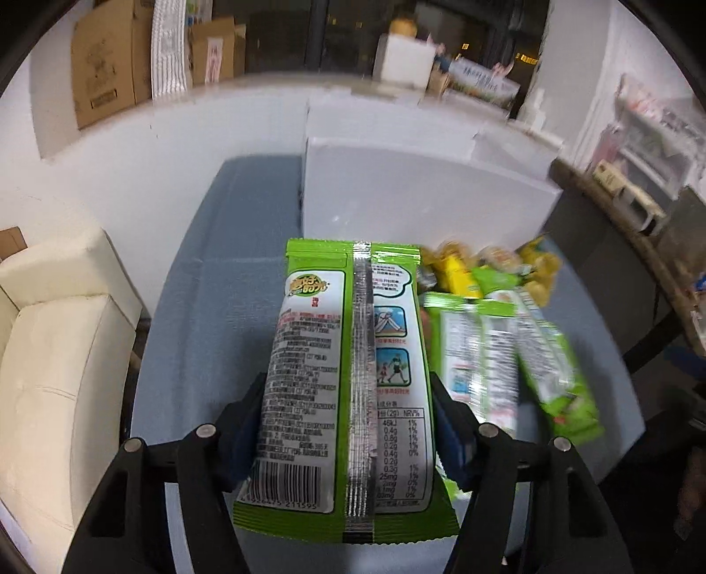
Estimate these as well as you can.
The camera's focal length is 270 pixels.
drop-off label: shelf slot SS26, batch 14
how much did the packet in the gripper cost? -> i can't tell what it cost from the photo.
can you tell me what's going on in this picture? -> a black gripper is holding up a green and white snack packet over a grey table, with more packets and a white box behind it and a cream seat off to the left.
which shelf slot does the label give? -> the label gives shelf slot SS26.
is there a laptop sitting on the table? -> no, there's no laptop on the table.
Using depth, how far is the white box seen at [419, 194] from the green snack packet seen at [349, 375]? (Unit: millimetres) Roughly is fine. Leave out the unit. -> 205
